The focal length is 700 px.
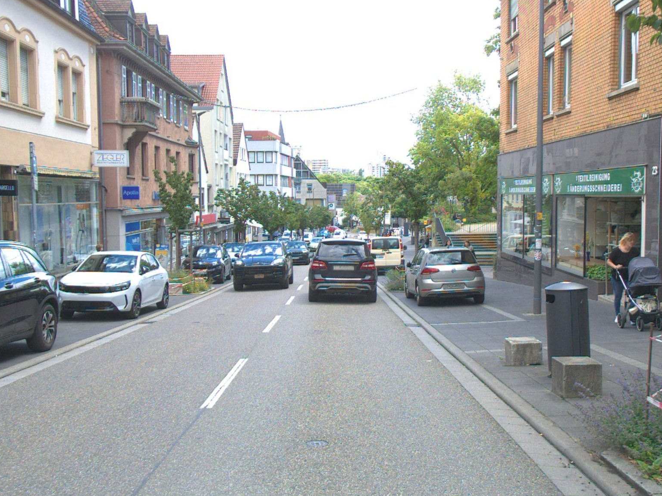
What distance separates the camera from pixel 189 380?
842 cm

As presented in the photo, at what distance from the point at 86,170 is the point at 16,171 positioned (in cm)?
563

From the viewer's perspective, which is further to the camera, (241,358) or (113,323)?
(113,323)

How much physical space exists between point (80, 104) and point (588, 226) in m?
18.1

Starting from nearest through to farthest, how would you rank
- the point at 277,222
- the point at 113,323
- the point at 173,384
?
1. the point at 173,384
2. the point at 113,323
3. the point at 277,222

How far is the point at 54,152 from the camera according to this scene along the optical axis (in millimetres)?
22831

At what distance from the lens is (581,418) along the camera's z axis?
17.6ft

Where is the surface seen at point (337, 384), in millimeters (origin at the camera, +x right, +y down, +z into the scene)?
(75, 1486, 7971)

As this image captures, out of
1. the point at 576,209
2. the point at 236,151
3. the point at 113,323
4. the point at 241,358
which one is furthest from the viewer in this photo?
the point at 236,151

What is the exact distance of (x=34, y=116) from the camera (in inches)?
833

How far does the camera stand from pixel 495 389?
25.4 ft

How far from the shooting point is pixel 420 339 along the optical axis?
39.4 feet

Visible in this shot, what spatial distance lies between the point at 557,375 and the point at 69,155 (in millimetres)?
20818

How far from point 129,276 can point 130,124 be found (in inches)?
635

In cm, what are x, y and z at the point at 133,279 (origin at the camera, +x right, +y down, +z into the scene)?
(-443, 68, 1583)

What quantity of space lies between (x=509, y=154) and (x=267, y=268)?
32.0 feet

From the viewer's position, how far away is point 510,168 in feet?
83.7

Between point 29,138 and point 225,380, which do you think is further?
point 29,138

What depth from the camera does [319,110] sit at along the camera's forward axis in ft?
91.5

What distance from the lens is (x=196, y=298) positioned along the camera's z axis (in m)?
22.6

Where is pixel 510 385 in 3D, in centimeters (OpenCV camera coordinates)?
(204, 148, 782)

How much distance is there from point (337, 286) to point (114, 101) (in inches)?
627

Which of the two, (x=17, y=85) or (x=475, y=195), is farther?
(x=475, y=195)
